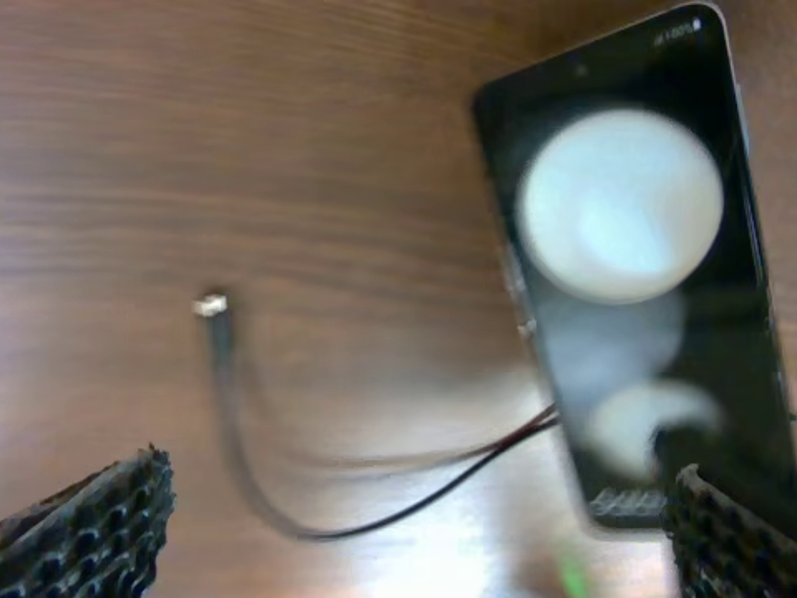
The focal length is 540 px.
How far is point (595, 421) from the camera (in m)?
0.182
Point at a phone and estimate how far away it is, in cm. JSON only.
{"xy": [674, 343], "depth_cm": 16.4}
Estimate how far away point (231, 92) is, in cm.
17.5
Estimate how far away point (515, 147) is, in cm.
15.8
